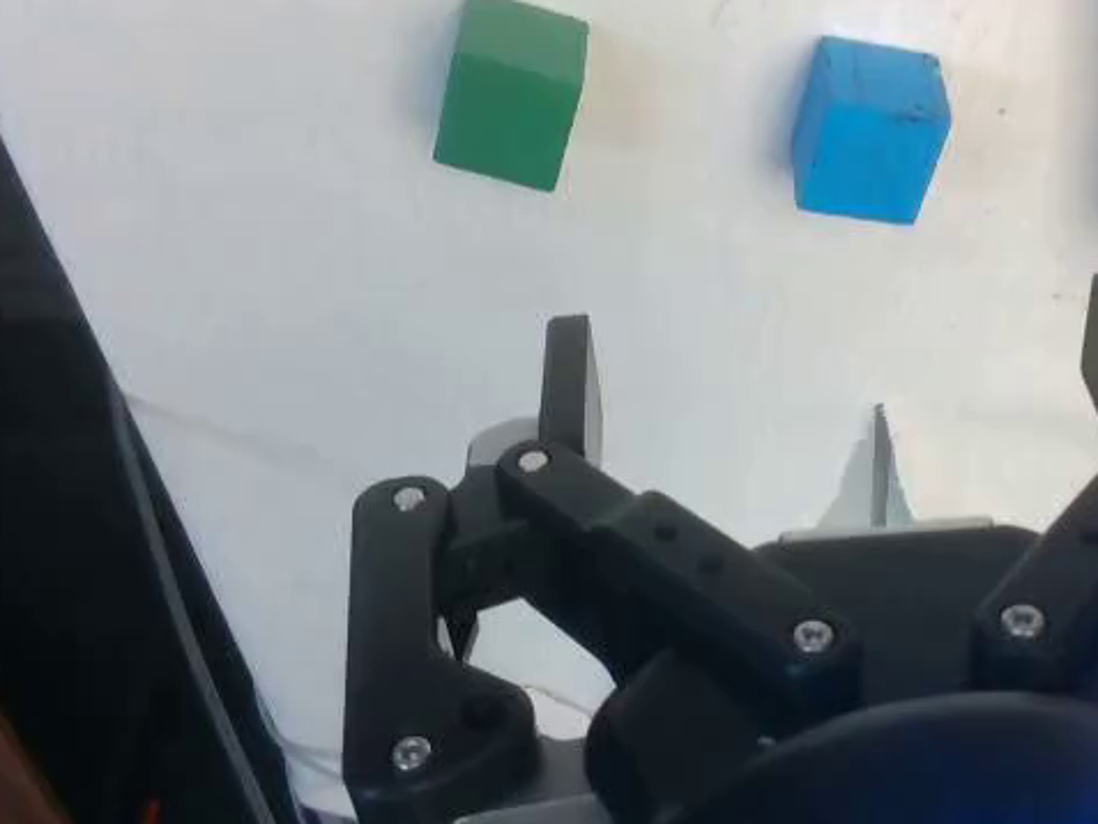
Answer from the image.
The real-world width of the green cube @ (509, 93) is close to 4.9 cm.
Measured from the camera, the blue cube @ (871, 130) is 53.5 cm away.
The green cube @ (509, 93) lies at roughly 52.8 cm from the camera.
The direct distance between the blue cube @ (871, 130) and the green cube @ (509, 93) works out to 13.7 cm.
